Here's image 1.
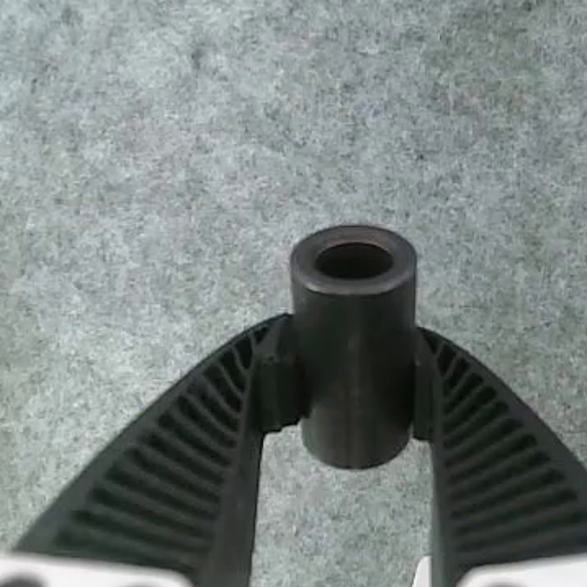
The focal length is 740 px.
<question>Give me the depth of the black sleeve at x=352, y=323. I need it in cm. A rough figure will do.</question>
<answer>11 centimetres</answer>
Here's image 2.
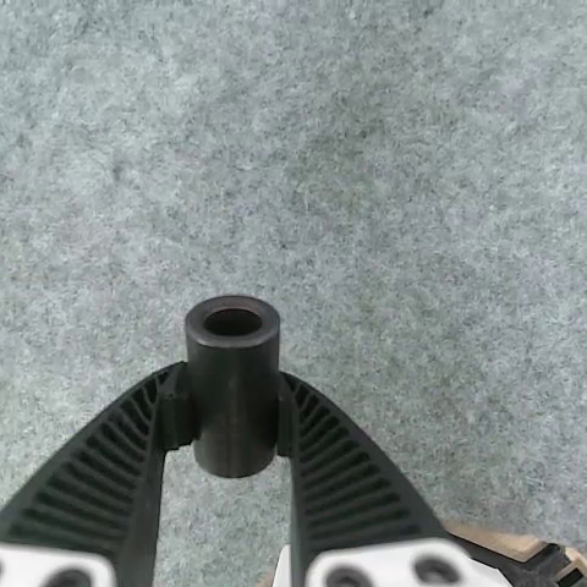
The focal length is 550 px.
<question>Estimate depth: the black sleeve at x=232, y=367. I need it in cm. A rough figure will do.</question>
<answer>11 centimetres</answer>
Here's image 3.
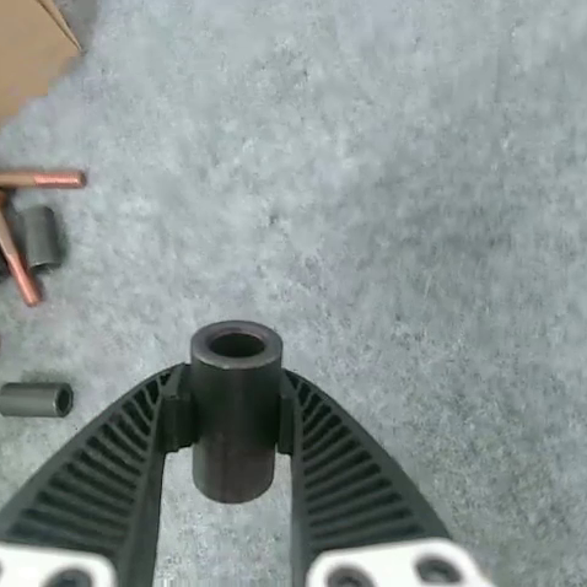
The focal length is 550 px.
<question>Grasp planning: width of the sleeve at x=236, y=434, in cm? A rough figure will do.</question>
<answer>2 centimetres</answer>
